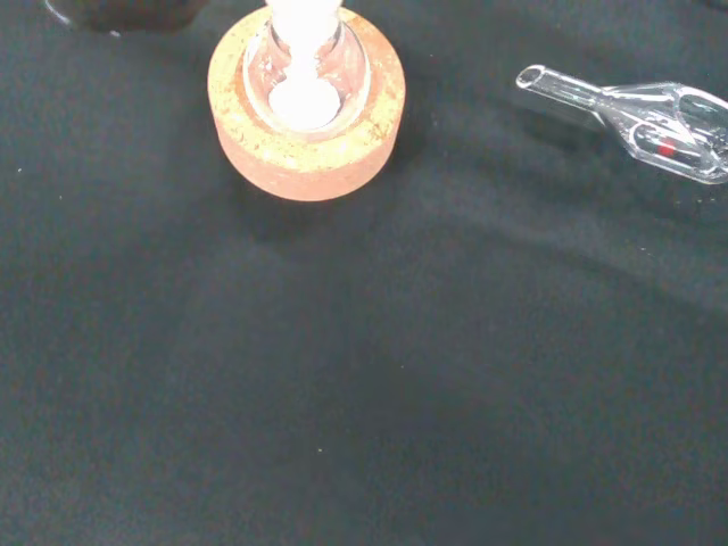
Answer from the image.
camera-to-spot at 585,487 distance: 26.6 centimeters
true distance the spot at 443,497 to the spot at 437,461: 1.3 centimeters
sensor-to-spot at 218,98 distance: 27.2 centimeters
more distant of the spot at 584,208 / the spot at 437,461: the spot at 584,208
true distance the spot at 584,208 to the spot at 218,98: 16.1 centimeters
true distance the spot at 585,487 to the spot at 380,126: 16.0 centimeters
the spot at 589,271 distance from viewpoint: 29.5 centimeters
